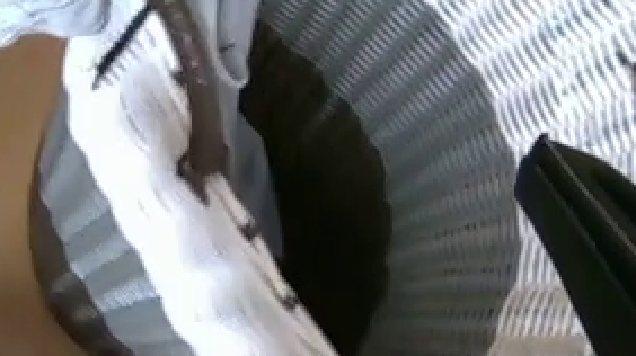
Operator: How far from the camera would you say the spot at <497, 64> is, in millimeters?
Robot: 594 mm
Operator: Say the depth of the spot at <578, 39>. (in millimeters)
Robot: 533 mm
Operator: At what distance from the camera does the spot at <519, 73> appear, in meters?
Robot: 0.581 m
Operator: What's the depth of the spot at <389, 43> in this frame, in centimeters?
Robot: 65.5 cm
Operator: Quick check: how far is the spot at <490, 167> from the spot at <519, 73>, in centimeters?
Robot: 7.7 cm
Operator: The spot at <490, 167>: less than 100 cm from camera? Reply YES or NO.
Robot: YES
